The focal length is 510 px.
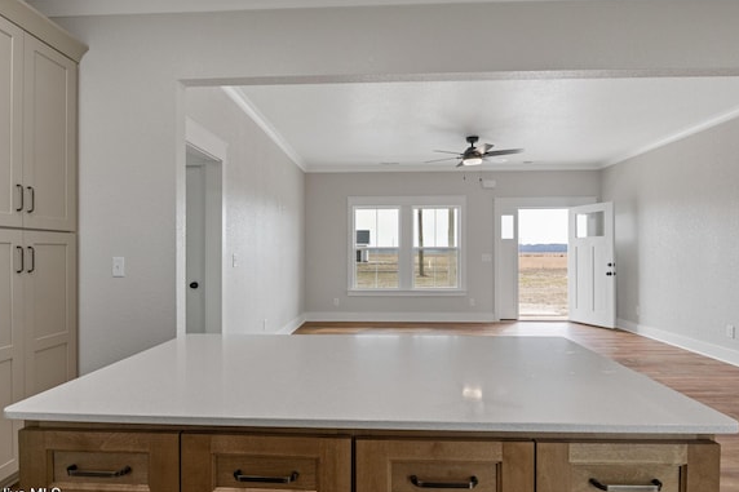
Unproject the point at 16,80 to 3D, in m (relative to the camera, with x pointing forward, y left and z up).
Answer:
(2.25, 1.58, 0.74)

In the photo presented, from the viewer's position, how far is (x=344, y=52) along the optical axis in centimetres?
255

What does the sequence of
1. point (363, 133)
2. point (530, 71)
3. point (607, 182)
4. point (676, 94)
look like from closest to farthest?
point (530, 71), point (676, 94), point (363, 133), point (607, 182)

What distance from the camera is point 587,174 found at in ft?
27.5

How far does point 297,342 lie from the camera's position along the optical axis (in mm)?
1977

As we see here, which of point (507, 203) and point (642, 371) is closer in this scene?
point (642, 371)

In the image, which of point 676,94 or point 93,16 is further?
point 676,94

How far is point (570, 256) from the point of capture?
839cm

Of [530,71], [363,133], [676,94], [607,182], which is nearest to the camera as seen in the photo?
[530,71]

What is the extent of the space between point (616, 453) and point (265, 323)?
4.85m

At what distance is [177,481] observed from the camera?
3.66ft

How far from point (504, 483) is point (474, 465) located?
7 centimetres

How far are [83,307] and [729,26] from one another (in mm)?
3477

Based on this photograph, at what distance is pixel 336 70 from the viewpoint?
2543 mm

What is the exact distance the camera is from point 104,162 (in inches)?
102

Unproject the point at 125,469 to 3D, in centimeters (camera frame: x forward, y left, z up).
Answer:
(112, 54, -50)

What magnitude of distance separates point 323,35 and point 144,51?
929mm

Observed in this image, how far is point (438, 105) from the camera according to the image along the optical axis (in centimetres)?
479

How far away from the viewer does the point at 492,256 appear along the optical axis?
27.4 feet

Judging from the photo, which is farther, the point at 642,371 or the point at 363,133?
the point at 363,133

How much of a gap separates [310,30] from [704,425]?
7.56 feet

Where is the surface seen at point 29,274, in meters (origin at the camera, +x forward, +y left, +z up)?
(2.33, 1.58, -0.13)

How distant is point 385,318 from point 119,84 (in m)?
6.29
